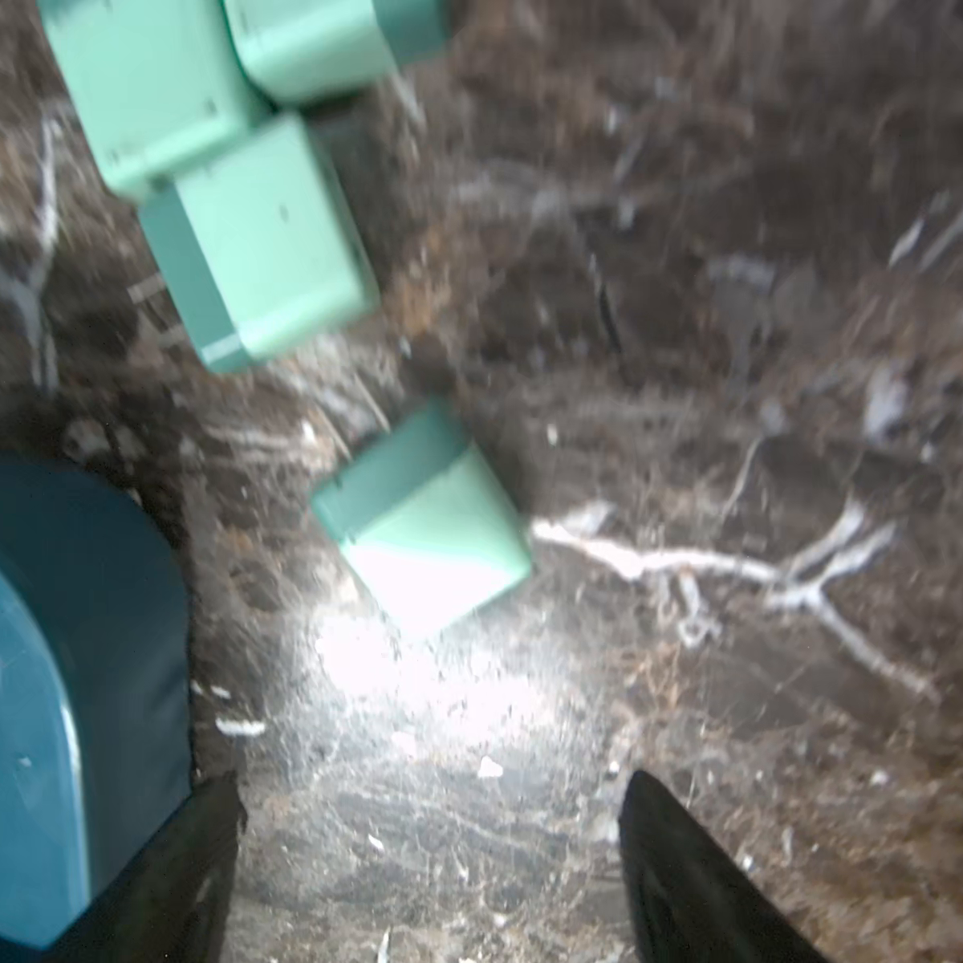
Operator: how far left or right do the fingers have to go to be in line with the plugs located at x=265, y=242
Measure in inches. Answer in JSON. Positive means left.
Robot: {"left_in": 1.5}
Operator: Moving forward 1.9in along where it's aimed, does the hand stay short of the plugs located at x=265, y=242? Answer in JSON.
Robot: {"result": true}
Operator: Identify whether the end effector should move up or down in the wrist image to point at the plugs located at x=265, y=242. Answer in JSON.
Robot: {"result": "up"}
